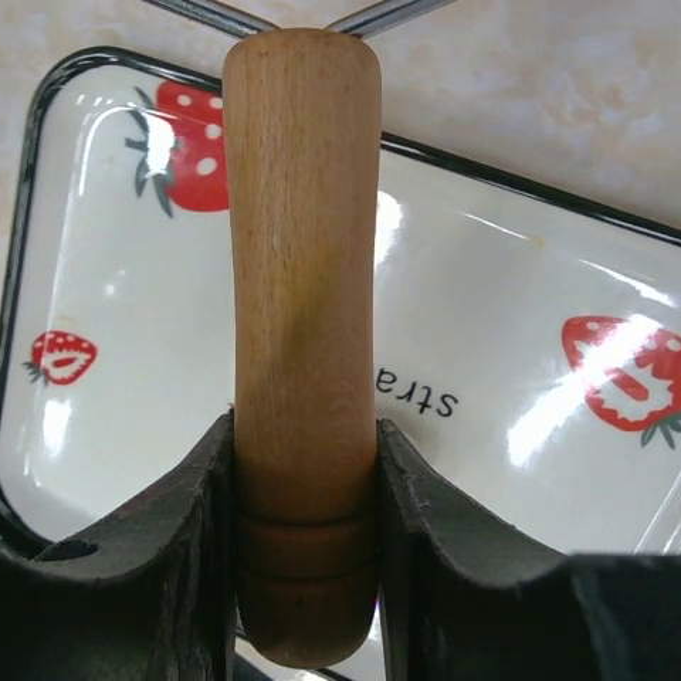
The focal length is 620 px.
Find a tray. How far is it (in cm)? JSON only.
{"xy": [602, 351], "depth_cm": 25.9}
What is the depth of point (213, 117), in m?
0.27
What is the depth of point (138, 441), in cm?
33.0
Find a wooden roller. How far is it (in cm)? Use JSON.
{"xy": [301, 71], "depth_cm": 9.9}
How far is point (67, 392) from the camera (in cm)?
33.3
